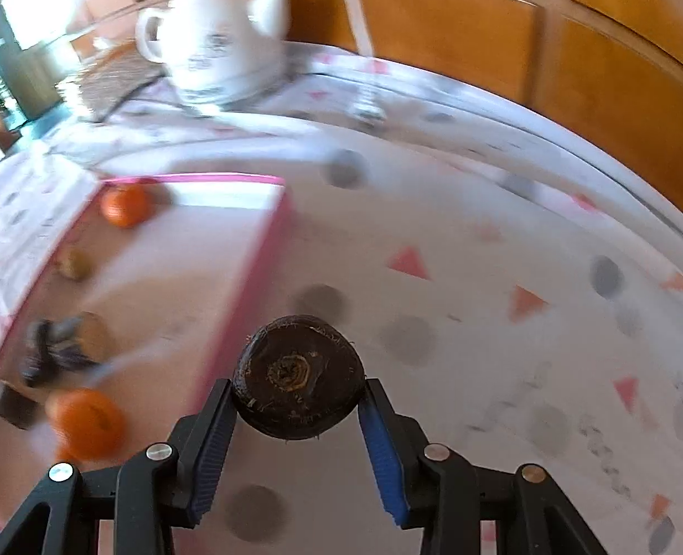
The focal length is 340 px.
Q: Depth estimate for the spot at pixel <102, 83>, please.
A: 39.7 cm.
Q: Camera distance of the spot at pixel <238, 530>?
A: 12.8 cm.
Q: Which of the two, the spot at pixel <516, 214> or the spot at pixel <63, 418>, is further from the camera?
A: The spot at pixel <516, 214>.
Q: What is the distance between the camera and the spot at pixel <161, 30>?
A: 28.7 cm.
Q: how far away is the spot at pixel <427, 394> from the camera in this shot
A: 16.9 cm.
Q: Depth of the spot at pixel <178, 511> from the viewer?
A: 5.4 cm.
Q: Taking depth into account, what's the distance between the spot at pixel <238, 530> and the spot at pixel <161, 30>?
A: 48.2 cm.
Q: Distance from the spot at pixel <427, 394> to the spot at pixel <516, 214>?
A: 14.6 cm.
